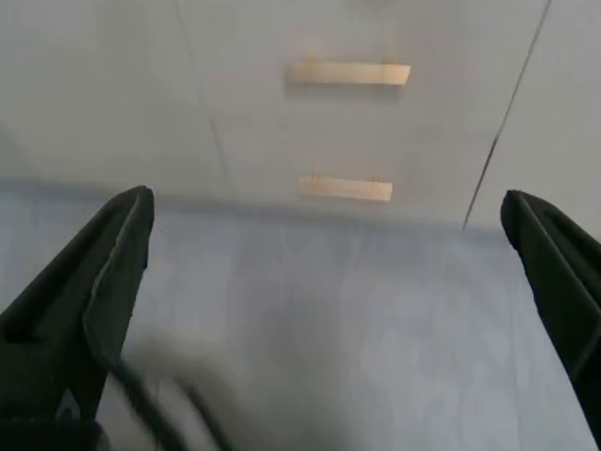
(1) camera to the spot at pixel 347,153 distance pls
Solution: 67.2 cm
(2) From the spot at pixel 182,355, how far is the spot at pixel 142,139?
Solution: 36.3 cm
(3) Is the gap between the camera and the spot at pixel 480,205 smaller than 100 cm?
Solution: Yes
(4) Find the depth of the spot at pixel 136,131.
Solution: 72.2 cm
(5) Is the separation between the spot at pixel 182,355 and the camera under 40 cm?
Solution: No
